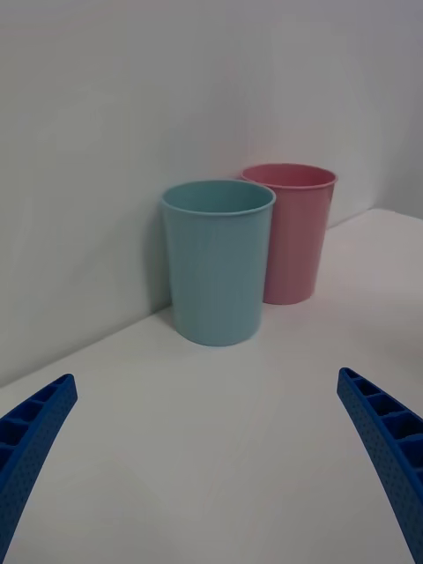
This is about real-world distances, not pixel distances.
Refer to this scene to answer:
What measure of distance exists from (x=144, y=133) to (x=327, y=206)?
0.303 m

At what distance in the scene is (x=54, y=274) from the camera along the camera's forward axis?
47.2 cm

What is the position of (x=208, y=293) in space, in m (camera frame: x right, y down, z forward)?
(-0.003, 0.014, 0.492)

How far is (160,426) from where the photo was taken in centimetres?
42.2

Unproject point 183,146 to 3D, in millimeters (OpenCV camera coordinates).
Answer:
(-40, -210, 528)

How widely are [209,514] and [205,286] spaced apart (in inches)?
10.53

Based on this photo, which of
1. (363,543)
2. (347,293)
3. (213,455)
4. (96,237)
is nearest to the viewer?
(363,543)

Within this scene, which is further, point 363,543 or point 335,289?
point 335,289

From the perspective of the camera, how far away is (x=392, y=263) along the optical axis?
0.758 m

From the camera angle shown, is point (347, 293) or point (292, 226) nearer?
point (292, 226)

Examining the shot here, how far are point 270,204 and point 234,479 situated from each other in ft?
1.078

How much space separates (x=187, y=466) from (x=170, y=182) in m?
0.393

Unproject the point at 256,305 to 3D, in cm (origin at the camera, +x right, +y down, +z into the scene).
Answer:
(7.2, 3.3, 53.6)

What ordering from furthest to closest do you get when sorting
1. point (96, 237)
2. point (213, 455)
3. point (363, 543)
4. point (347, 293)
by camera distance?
point (347, 293) > point (96, 237) > point (213, 455) > point (363, 543)

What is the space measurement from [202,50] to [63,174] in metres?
0.266

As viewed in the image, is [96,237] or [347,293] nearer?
[96,237]

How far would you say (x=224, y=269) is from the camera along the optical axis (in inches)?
18.56

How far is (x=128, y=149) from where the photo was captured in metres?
0.472

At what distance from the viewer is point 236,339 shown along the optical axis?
0.540 meters

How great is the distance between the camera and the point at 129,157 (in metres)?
0.478

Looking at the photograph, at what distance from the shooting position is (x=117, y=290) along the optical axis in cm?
54.8

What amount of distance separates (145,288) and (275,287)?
0.226 m

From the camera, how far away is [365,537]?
1.021ft
